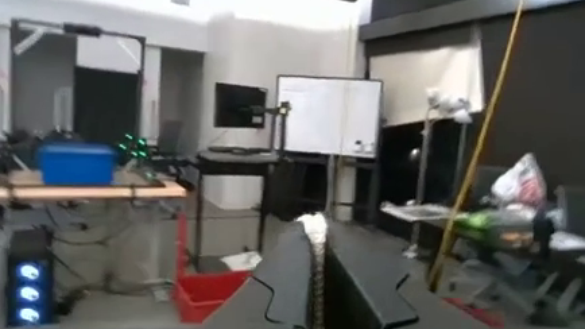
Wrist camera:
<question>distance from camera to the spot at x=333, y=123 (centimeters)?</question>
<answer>Approximately 479.2cm</answer>
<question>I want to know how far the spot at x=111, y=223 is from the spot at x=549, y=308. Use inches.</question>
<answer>Approximately 126.2in</answer>
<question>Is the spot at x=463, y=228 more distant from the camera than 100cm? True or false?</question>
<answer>True</answer>
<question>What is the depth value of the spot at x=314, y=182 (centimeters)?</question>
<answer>Approximately 527.1cm</answer>
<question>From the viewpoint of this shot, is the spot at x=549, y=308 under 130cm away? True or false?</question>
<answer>False</answer>
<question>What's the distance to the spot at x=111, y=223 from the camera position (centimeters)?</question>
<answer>Approximately 322.2cm</answer>
